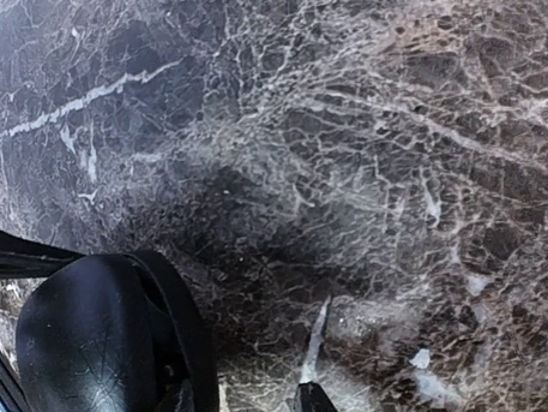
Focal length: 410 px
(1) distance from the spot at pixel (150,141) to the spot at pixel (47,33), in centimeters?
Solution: 12.6 cm
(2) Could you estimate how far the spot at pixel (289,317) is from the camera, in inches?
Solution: 4.7 in
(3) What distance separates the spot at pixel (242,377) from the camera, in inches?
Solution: 5.2 in
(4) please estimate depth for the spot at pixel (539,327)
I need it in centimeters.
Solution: 8.1 cm
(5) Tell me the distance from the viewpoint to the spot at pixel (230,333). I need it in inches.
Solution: 5.3 in
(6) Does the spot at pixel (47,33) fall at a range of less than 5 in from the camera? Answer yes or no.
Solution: no
